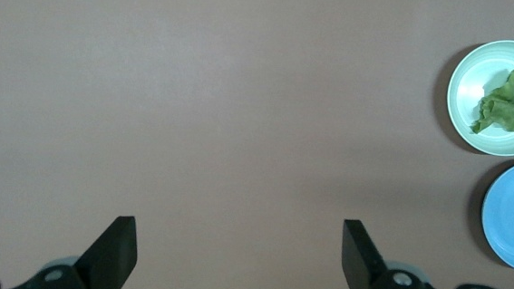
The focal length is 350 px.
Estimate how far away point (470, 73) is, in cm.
60.9
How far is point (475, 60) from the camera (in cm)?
60.3
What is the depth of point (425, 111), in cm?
62.3
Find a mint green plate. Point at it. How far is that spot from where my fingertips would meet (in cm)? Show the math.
Where the fingertips would meet: pixel (240, 236), depth ≈ 16.4 cm
Mint green plate: pixel (483, 70), depth ≈ 60.9 cm
Ahead = object depth − fingertip depth = 60.9 − 16.4 = 44.5 cm
Right of the fingertips ≈ 39.7 cm
Down from the fingertips ≈ -12.1 cm
Distance = √(ahead² + right² + down²) = √(44.5² + 39.7² + (-12.1)²) = 60.9 cm
